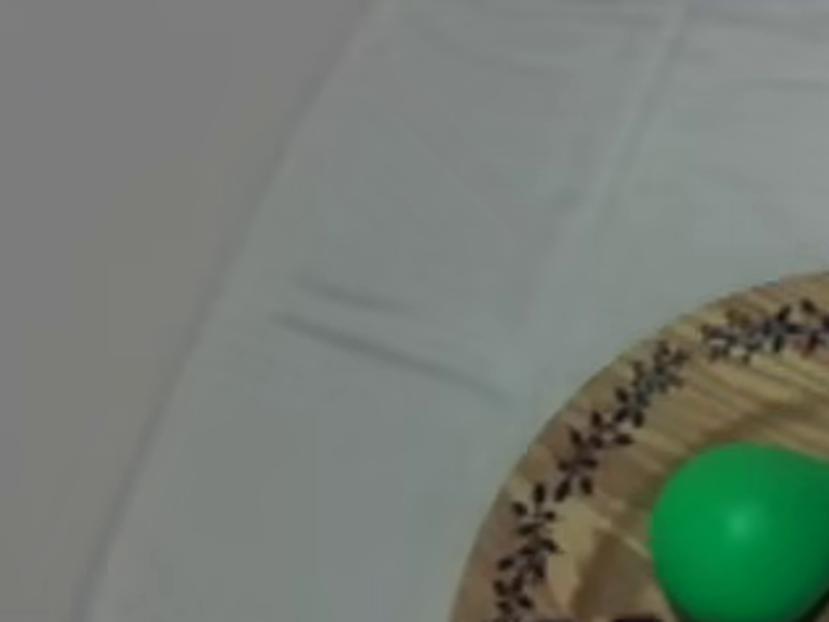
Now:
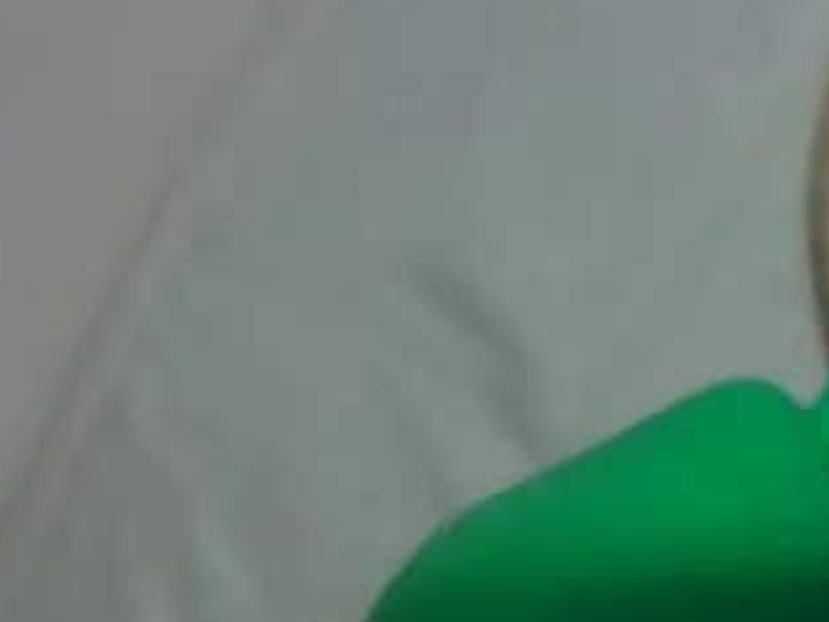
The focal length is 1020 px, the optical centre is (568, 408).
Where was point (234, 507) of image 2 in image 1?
out of view
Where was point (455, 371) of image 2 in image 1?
out of view
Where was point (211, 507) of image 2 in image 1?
out of view
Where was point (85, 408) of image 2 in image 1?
out of view
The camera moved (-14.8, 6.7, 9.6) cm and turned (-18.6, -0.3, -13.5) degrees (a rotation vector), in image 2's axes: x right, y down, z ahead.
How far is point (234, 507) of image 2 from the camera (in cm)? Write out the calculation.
Match in image 1: out of view, so can't triangulate
Estimated depth ≈ 42.4 cm
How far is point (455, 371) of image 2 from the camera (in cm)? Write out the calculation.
Match in image 1: out of view, so can't triangulate
Estimated depth ≈ 39.1 cm
